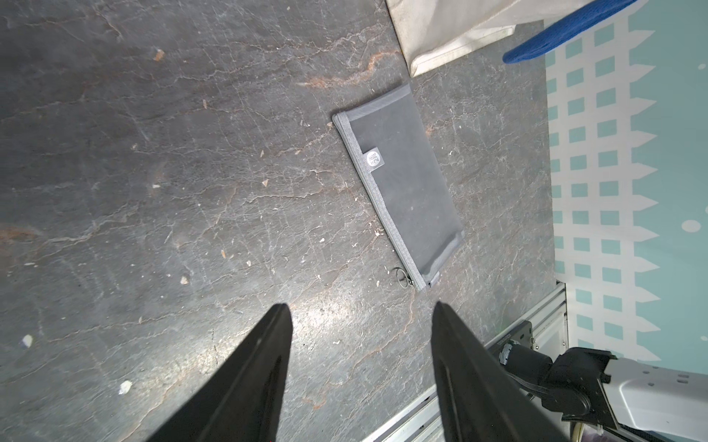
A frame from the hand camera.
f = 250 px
the spot at 515,259 distance to camera = 48 centimeters
the spot at 368,225–the spot at 263,183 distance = 12 centimeters
farther from lens, the spot at 262,239 or the spot at 368,225 = the spot at 368,225
